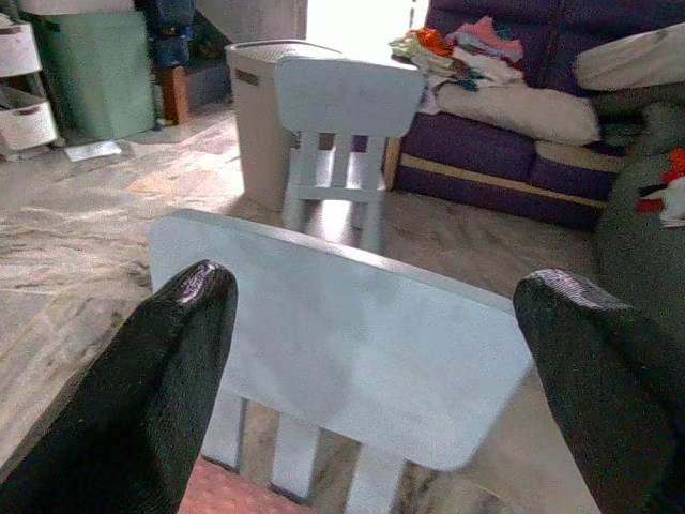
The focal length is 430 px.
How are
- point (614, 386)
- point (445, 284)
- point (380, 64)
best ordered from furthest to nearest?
point (380, 64), point (445, 284), point (614, 386)

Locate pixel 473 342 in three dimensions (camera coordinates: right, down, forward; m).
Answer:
(0.103, 0.070, 0.348)

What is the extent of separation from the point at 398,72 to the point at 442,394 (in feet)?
2.767

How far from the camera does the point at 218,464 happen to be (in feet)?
1.640

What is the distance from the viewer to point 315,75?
1.011 m

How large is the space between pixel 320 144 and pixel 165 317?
1.181 meters

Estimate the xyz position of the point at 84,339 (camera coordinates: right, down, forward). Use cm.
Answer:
(-63.7, 21.0, 106.6)

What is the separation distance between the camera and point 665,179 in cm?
110.3

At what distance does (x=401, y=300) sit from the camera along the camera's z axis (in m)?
0.356

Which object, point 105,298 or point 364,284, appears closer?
point 364,284

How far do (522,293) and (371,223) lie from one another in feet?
3.904

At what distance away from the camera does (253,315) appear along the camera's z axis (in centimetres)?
40.4

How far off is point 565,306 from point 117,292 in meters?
1.311

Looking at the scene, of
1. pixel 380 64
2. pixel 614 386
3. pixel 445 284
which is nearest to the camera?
pixel 614 386

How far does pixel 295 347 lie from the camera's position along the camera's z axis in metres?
0.402

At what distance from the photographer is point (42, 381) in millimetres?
965

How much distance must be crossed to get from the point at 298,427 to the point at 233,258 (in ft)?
0.622

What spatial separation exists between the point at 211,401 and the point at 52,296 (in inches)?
52.24

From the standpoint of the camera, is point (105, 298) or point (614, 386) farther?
point (105, 298)

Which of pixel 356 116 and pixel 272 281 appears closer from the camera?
pixel 272 281

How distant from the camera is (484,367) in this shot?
0.353 meters

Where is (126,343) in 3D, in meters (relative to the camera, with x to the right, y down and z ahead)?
(-0.034, 0.014, 0.068)

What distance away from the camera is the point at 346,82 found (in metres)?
1.028
